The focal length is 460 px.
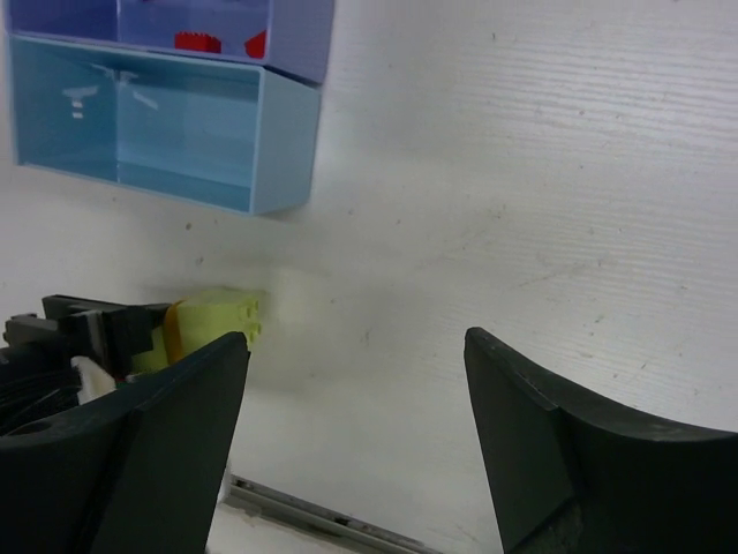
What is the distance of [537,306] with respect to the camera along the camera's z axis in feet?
0.91

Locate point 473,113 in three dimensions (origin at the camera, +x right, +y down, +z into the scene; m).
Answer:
(0.059, -0.096, 0.261)

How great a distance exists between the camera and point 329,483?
359 mm

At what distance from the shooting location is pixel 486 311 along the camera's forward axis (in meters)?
0.29

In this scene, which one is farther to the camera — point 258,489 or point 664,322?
point 258,489

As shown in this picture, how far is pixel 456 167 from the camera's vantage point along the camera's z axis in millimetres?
271

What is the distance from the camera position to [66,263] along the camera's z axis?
0.39 metres

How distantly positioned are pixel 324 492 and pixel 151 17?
36.8 cm

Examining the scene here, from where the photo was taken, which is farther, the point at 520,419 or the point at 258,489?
the point at 258,489

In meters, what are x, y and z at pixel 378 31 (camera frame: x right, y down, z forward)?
(0.004, -0.146, 0.265)

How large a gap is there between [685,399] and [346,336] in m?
0.21

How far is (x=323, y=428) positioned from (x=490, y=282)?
0.17 metres

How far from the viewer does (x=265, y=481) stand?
379mm

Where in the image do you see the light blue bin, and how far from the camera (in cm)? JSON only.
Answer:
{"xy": [162, 127], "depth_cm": 32.2}

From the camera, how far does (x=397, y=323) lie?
1.010ft

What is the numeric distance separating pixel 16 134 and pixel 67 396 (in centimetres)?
16.9

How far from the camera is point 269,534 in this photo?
390mm

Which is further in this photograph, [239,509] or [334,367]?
[239,509]

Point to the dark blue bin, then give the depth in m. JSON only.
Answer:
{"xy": [306, 40], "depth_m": 0.247}
